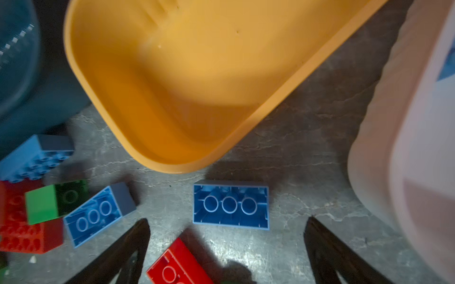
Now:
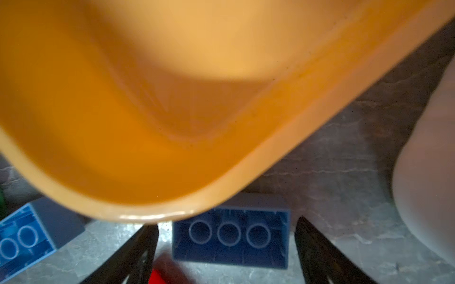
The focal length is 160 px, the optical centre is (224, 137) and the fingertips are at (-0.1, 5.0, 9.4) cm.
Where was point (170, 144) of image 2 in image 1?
[192, 148]
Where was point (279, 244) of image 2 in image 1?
[263, 212]
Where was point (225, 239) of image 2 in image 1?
[227, 209]
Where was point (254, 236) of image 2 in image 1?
[246, 206]
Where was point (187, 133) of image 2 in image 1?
[203, 140]
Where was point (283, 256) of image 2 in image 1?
[266, 219]
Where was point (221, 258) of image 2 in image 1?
[225, 222]
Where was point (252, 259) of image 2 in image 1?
[245, 223]
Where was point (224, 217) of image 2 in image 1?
[226, 193]
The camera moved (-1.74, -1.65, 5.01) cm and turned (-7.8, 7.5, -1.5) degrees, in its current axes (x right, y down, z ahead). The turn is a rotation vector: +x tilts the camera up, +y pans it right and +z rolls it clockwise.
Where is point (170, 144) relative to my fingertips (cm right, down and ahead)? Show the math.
Match in image 1: (192, 148)
Lens distortion: small
With the camera's turn undone = (192, 148) rotated by (7.8, -7.5, 1.5) degrees = (169, 125)
Shift in y = 125 - 144 = -19 px
Pixels from centre = 125 - 137 = -12 px
Depth = (focal length × move down - pixels from centre × move ahead) / shift = (160 × (-1.65) - (-12) × 5.01) / (-19) = (-264 - (-60.12)) / (-19) = -203.88 / (-19) = 10.7 cm
Right of the camera = (x - centre x) × depth / focal length = (170 - 224) × 10.7 / 160 = -3.6 cm
Down from the camera = (y - centre y) × depth / focal length = (144 - 137) × 10.7 / 160 = 0.5 cm
From the fingertips = (right, down, depth) - fingertips = (-3.6, 0.5, 10.7) - (-0.1, 5.0, 9.4) = (-3.5, -4.5, 1.3) cm
Would closing now pinch that exact spot? no
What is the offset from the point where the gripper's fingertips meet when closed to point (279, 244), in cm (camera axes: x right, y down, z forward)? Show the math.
Match in image 1: (263, 212)
Lens distortion: small
With the camera's turn undone = (263, 212) rotated by (7.8, -7.5, 1.5) degrees = (238, 186)
Shift in y = 186 - 244 = -58 px
Pixels from centre = 186 - 137 = 49 px
Depth = (focal length × move down - pixels from centre × move ahead) / shift = (160 × (-1.65) - 49 × 5.01) / (-58) = (-264 - 245.49) / (-58) = -509.49 / (-58) = 8.8 cm
Right of the camera ≈ 3.0 cm
Down from the camera ≈ 5.5 cm
From the fingertips = (right, down, depth) - fingertips = (3.0, 5.5, 8.8) - (-0.1, 5.0, 9.4) = (3.1, 0.5, -0.6) cm
Would closing now pinch that exact spot? maybe
